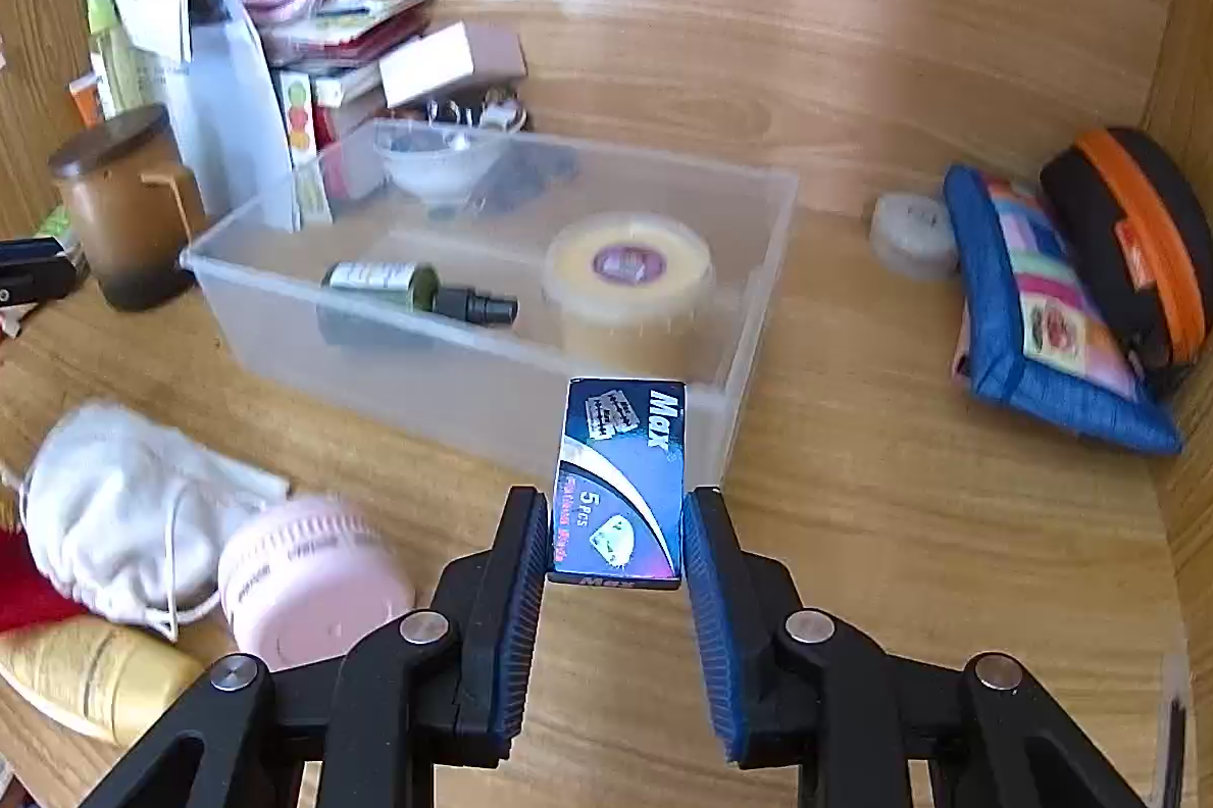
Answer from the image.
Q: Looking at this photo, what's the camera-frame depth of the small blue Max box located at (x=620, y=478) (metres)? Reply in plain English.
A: In camera coordinates, the small blue Max box located at (x=620, y=478) has a depth of 0.123 metres.
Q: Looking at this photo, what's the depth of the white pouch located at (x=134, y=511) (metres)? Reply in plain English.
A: In camera coordinates, the white pouch located at (x=134, y=511) has a depth of 0.168 metres.
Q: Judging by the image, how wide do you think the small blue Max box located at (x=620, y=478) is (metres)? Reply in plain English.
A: A grasp on the small blue Max box located at (x=620, y=478) requires a jaw opening of about 0.025 metres.
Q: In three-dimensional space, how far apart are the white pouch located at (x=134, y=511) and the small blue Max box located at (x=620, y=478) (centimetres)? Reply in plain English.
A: Taking depth into account, the white pouch located at (x=134, y=511) and the small blue Max box located at (x=620, y=478) are 17.4 centimetres apart.
